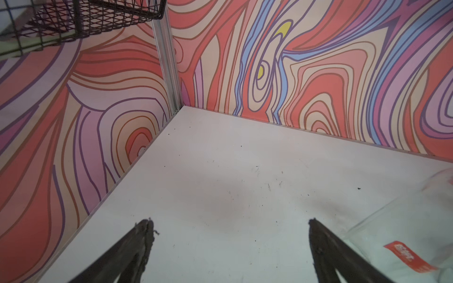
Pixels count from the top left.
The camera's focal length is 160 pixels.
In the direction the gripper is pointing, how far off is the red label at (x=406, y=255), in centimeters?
3.3 cm
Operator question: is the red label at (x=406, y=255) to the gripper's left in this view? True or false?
false
